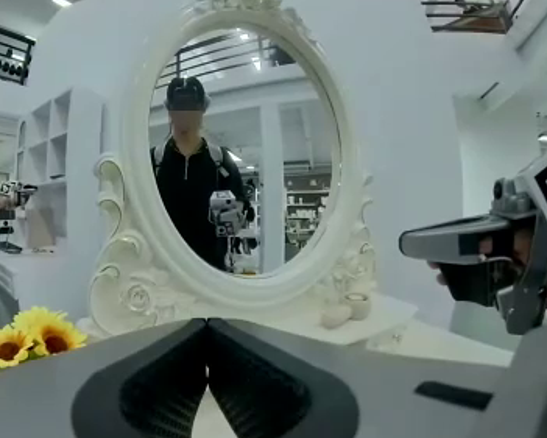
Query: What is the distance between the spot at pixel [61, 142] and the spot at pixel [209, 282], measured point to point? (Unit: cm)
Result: 158.5 cm
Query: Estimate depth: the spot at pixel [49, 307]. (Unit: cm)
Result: 90.8 cm
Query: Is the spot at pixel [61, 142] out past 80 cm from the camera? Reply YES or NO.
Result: YES
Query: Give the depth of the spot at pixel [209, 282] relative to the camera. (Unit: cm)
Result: 39.2 cm
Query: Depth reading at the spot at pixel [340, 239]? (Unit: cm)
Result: 57.2 cm
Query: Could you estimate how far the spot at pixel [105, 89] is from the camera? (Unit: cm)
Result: 120.9 cm
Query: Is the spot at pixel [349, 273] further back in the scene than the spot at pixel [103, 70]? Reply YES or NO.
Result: NO
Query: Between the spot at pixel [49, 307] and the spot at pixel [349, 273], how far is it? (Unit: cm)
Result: 151.6 cm
